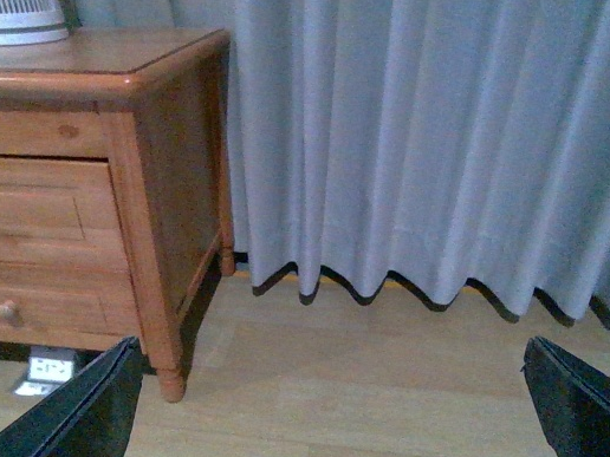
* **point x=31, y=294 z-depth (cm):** 61.0
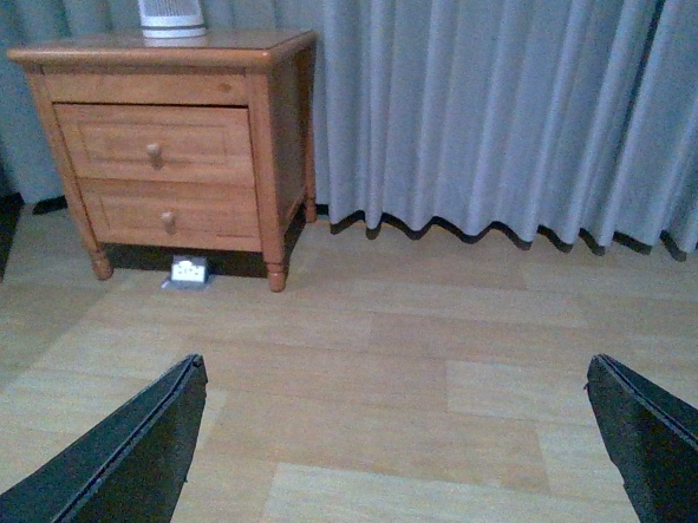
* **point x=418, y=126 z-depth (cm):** 114.0
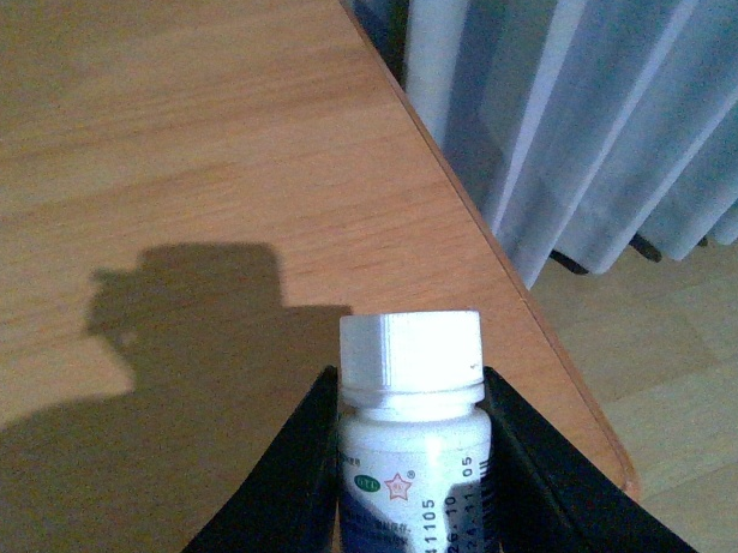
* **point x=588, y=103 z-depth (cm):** 46.5
